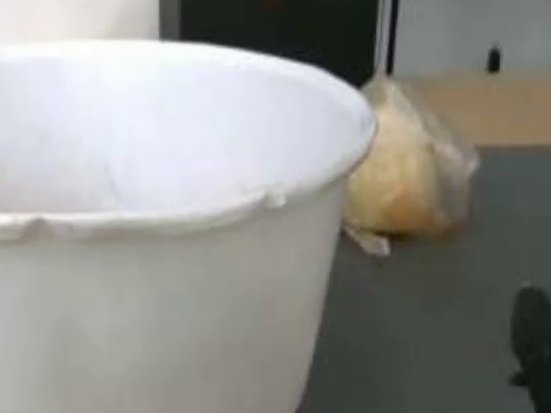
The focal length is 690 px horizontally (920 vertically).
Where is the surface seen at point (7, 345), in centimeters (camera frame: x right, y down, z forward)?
(-8.3, 3.2, 20.6)

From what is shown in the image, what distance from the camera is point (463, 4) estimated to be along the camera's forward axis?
10.961 feet

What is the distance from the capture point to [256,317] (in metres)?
0.236

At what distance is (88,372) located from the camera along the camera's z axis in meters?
0.213

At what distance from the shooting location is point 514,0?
3.381 m

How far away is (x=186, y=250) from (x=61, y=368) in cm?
4.9

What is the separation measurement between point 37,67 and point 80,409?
0.207m

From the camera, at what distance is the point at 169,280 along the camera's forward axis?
21.0 cm

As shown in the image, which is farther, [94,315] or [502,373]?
[502,373]

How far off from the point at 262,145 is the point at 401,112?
12.1 cm

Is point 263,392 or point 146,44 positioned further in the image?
point 146,44

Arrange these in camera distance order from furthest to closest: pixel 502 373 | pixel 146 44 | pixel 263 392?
pixel 146 44, pixel 502 373, pixel 263 392

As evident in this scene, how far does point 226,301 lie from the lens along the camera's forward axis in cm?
22.5

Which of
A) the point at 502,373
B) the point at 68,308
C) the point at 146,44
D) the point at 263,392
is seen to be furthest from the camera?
the point at 146,44

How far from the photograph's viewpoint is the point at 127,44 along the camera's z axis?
393 mm

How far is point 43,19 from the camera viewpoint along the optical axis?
2.593 feet

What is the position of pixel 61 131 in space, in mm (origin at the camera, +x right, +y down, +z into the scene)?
(-120, -32, 384)

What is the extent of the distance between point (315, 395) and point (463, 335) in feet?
0.288

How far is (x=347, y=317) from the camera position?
359 millimetres

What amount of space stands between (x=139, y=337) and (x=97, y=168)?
190mm

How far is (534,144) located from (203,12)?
1.004 feet

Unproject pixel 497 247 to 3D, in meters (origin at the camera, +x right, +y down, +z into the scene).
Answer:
(0.134, 0.020, 0.441)

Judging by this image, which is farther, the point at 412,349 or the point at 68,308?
the point at 412,349
